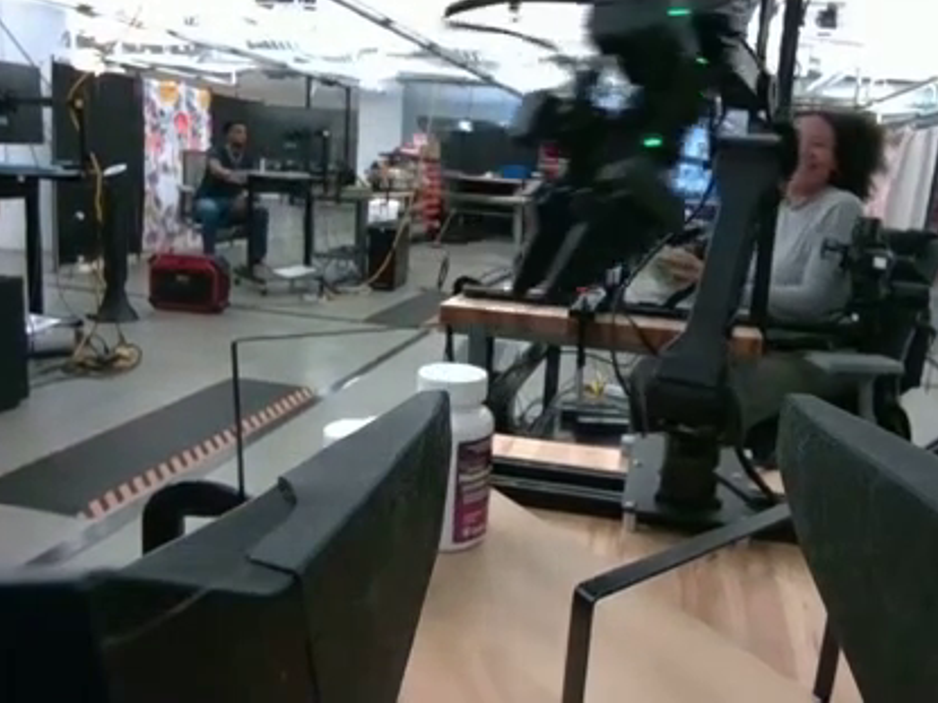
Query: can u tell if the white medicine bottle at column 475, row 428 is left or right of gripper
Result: Left.
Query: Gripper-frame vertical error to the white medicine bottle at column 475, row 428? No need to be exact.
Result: Down: 214 millimetres.
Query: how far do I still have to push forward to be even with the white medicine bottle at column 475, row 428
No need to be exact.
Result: 375 millimetres.
